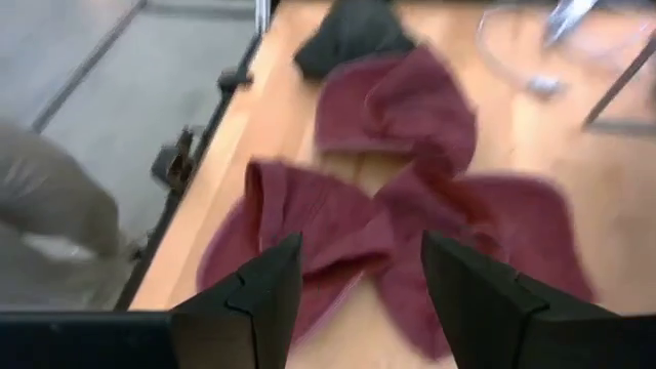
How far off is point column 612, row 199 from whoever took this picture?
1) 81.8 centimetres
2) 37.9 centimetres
2)
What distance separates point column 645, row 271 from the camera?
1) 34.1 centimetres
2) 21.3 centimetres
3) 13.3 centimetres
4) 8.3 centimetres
1)
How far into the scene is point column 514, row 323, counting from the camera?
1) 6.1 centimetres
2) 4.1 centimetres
1)
